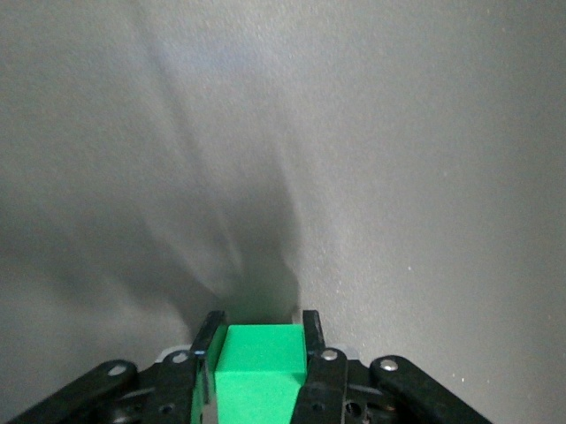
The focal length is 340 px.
Q: What's the z-distance of the green cube located at 258,362 from the camera? Round it.
A: 13cm
Q: Please determine how far apart the green cube located at 258,362 and the surface at 322,399 are. Round it.
A: 5cm
Q: the depth at the surface at 80,393? Round it.
A: 10cm
Q: Tell me how far into the scene the surface at 304,396 sits, measured from the camera. Round it.
A: 9cm
